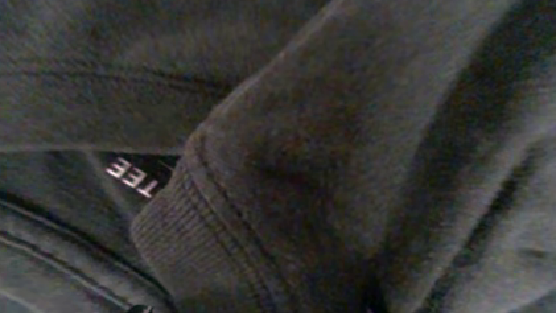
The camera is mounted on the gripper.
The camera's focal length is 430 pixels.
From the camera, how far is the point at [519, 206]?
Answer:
10.7 cm or so.
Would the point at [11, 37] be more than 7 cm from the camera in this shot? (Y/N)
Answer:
Y
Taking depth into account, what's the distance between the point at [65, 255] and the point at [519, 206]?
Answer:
Just about 11.6 cm.
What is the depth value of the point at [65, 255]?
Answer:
Approximately 11.0 cm.
